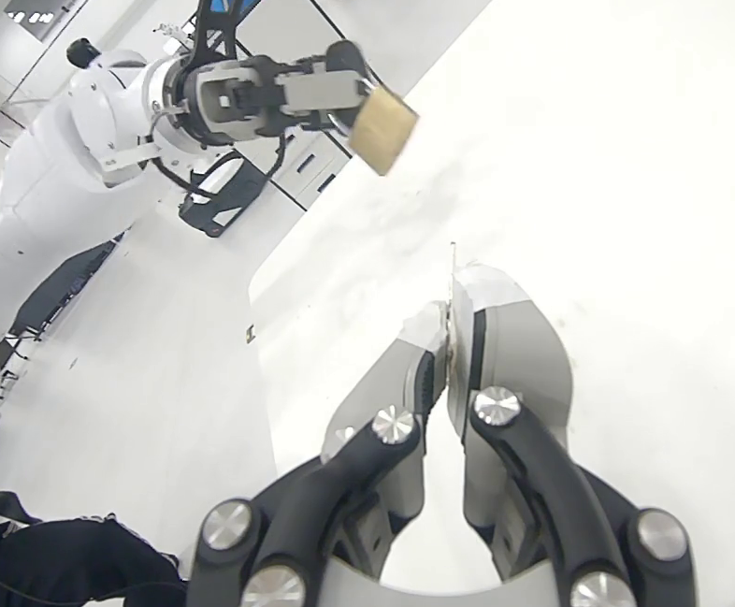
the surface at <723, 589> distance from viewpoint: 13.2 centimetres
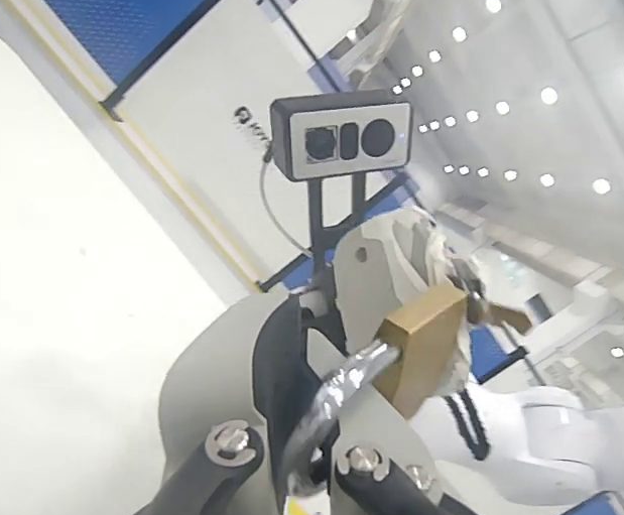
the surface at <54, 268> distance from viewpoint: 40.3 centimetres
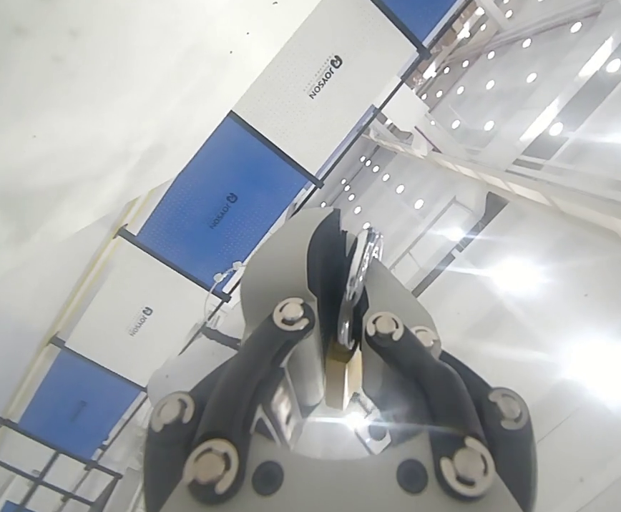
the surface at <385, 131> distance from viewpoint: 723.1 centimetres
